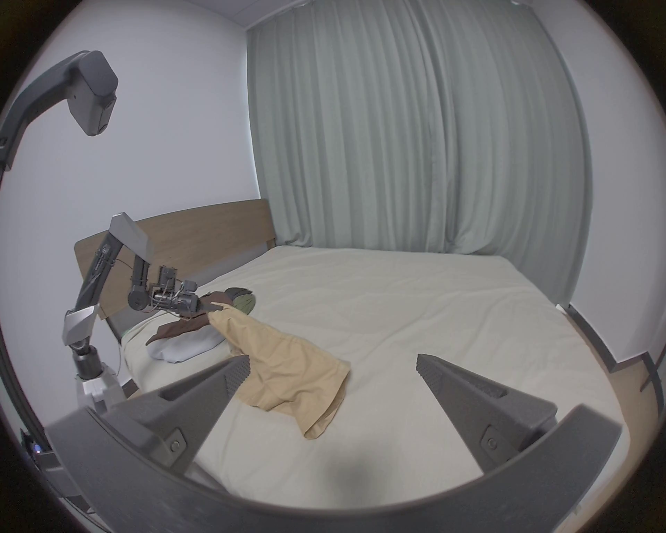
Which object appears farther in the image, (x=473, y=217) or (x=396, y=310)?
(x=473, y=217)

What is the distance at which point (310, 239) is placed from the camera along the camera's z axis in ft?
5.36

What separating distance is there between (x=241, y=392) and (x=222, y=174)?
4.898 feet

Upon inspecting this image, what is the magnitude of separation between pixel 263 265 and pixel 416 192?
4.011 ft

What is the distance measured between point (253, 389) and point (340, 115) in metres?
1.65

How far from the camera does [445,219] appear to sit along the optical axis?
3.616 ft

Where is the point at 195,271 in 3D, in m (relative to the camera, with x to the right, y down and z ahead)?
(-0.884, 0.027, 0.992)

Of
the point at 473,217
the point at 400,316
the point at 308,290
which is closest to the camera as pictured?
the point at 400,316

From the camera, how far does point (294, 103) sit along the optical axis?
1170 mm

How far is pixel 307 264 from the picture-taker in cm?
120.3

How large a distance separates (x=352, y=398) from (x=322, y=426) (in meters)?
0.09

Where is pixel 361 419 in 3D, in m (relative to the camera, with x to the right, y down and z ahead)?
(0.061, 0.320, 0.309)

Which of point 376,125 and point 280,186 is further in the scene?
point 280,186

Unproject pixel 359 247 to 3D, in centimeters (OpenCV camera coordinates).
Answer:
(22.2, -16.6, 148.6)

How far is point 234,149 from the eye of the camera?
1258 millimetres

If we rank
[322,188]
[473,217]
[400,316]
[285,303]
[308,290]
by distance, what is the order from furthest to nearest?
1. [322,188]
2. [473,217]
3. [308,290]
4. [285,303]
5. [400,316]

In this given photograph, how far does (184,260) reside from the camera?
3.026ft

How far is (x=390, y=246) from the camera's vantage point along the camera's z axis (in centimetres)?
136.3

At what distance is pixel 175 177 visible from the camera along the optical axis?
0.86 metres

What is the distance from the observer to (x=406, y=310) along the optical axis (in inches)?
25.44

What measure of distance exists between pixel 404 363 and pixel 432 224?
3.513 feet

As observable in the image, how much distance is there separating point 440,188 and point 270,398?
138.3 centimetres

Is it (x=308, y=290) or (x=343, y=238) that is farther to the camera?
(x=343, y=238)
